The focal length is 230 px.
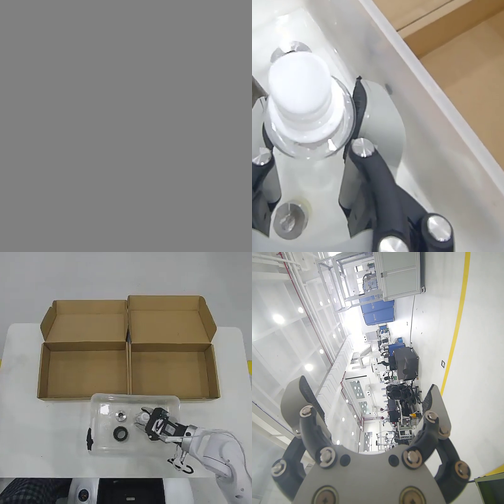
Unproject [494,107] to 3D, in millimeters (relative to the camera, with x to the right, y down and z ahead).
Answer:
(113, -19, 252)

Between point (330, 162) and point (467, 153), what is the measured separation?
124mm

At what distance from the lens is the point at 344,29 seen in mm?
197

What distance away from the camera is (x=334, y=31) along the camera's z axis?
225mm

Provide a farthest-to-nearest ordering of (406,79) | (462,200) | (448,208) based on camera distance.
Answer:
(448,208) → (462,200) → (406,79)

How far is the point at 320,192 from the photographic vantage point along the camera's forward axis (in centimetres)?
21.3

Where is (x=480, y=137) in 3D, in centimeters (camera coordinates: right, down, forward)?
(9.5, 1.0, 24.3)

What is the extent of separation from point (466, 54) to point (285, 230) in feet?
0.799

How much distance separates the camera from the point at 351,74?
0.234 m

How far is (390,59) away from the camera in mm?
156

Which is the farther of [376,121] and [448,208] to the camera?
[448,208]

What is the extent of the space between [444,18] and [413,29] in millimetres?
33

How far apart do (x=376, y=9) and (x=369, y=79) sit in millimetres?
71

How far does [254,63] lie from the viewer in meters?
0.222

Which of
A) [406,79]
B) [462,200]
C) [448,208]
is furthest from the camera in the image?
[448,208]

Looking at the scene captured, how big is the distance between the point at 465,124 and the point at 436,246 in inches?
3.17

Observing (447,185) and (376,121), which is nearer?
(376,121)

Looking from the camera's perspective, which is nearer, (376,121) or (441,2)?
(376,121)

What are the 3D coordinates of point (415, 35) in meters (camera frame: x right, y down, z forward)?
(0.031, -0.076, 0.192)

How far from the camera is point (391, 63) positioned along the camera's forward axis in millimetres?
158

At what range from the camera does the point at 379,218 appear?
7.2 centimetres

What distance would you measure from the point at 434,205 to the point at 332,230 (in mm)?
93

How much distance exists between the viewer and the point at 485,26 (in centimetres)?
27.1
